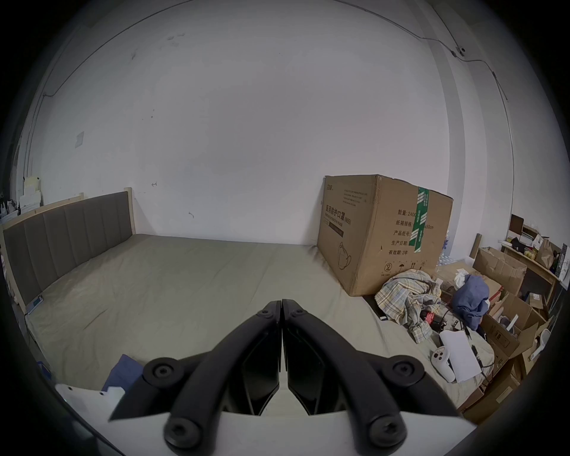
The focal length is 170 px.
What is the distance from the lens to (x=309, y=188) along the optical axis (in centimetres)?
111.7

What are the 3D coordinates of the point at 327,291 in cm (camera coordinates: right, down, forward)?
(18.2, 26.7, 67.2)

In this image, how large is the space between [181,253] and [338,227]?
2.947ft

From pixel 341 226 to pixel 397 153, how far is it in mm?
869

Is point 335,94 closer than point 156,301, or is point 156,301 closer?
point 156,301

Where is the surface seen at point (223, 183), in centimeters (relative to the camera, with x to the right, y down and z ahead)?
(-41.3, -30.2, 105.9)

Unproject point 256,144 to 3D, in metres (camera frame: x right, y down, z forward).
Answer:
(-0.185, -0.552, 1.006)

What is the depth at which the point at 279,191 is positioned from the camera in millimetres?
1106

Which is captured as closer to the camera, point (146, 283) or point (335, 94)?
point (146, 283)

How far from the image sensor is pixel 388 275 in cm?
62.7

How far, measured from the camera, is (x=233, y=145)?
99.4 cm

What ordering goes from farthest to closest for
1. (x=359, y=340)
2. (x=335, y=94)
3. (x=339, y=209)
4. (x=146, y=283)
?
(x=335, y=94)
(x=339, y=209)
(x=146, y=283)
(x=359, y=340)

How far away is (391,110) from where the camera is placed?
951 millimetres

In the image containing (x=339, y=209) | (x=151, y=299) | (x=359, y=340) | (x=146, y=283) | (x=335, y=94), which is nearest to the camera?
(x=359, y=340)

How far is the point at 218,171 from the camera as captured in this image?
1033 millimetres

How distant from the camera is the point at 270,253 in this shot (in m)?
1.002

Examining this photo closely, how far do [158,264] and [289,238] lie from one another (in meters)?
0.855

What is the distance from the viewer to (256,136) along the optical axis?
38.98 inches

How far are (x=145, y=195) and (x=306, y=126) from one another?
1.313 metres

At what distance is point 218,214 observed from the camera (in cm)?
111.0

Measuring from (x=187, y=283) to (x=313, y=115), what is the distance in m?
1.221

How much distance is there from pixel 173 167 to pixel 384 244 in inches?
52.91

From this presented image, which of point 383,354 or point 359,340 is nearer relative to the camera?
point 383,354
